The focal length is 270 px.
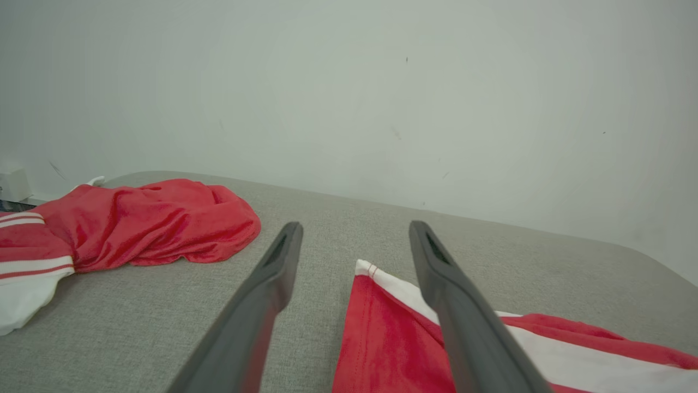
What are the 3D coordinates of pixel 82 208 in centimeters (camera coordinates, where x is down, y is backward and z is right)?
(1.6, -23.4, -23.6)

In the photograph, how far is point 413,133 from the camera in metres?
0.661

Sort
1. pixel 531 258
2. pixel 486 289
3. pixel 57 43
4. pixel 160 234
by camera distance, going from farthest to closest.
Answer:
pixel 57 43, pixel 531 258, pixel 486 289, pixel 160 234

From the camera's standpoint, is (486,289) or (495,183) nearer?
(486,289)

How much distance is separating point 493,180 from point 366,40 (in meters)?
0.482

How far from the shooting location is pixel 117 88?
59.9 centimetres

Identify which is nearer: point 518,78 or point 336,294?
point 336,294

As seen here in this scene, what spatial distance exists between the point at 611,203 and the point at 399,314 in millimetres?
925

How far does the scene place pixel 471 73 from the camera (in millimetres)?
604

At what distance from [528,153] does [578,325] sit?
57.5 cm

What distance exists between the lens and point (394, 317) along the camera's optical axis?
20.4cm

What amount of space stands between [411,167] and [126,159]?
28.68 inches

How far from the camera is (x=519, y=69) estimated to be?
60.1 cm

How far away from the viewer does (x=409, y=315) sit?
20.1cm

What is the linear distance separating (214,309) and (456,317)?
0.668ft

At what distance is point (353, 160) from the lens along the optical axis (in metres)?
0.687

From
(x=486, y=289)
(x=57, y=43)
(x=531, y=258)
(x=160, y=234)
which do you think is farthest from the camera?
(x=57, y=43)

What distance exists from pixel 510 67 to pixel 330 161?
0.469 m

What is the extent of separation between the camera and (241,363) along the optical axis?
0.187 ft

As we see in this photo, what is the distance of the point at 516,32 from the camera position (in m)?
0.570

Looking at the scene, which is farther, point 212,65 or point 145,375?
point 212,65

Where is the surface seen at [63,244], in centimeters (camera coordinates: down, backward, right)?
(4.3, -21.0, -23.0)

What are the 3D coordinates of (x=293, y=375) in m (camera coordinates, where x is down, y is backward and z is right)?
(0.123, -0.178, -0.035)
